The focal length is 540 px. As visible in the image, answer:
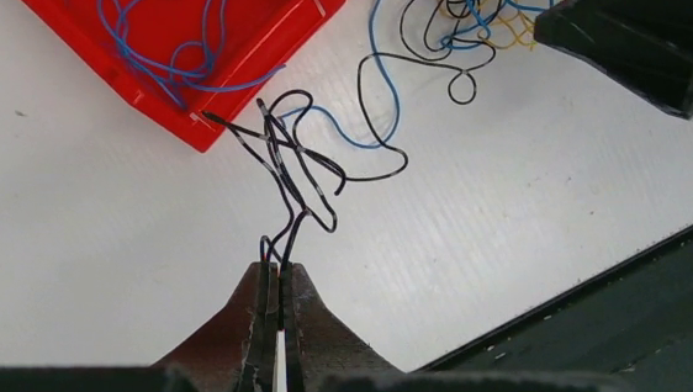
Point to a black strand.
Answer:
(297, 160)

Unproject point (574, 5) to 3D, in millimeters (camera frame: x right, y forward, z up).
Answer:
(96, 240, 81)

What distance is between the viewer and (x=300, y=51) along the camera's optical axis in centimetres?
33.4

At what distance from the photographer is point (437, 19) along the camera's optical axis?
34.4 cm

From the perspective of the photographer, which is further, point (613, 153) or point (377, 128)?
point (613, 153)

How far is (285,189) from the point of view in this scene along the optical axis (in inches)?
13.52

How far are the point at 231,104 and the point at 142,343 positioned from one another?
174 mm

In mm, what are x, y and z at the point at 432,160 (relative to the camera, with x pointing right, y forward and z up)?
(54, 356, 22)

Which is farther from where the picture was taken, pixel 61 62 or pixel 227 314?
pixel 61 62

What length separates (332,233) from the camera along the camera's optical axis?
1.155 ft

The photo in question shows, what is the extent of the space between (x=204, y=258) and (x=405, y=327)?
145 mm

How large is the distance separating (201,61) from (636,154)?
0.293 m

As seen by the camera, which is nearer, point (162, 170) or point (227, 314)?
point (227, 314)

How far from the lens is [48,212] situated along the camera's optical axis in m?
0.321

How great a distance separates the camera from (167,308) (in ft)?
1.121

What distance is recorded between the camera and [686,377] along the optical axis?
407mm

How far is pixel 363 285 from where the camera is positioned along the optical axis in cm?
36.0

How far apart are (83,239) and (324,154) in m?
0.166
